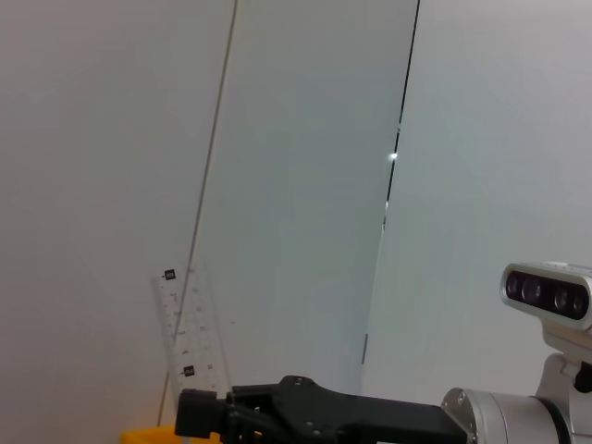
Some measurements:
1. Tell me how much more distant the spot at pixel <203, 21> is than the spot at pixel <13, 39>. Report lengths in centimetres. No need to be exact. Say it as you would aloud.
Thirteen centimetres.
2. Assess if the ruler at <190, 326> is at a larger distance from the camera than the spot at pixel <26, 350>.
Yes.
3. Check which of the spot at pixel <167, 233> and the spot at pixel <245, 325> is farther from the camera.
The spot at pixel <245, 325>.
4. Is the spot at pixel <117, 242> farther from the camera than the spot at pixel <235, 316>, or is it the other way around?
The spot at pixel <235, 316>.
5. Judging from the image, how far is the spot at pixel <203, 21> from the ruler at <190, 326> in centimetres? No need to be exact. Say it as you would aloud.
Twenty-seven centimetres.
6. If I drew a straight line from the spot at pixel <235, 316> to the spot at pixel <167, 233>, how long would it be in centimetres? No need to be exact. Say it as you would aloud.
Thirteen centimetres.
